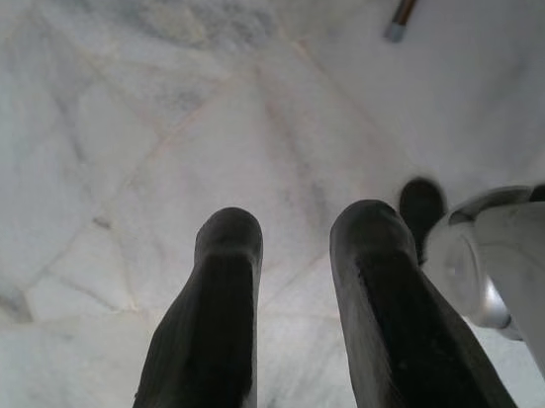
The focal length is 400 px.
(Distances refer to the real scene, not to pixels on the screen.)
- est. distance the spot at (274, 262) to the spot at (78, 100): 0.387 metres
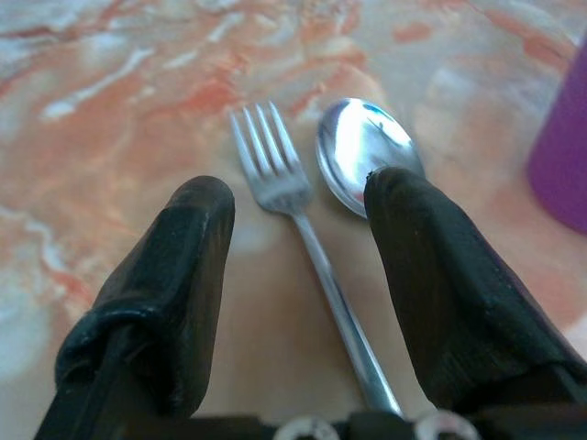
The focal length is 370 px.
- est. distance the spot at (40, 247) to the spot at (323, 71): 0.152 metres
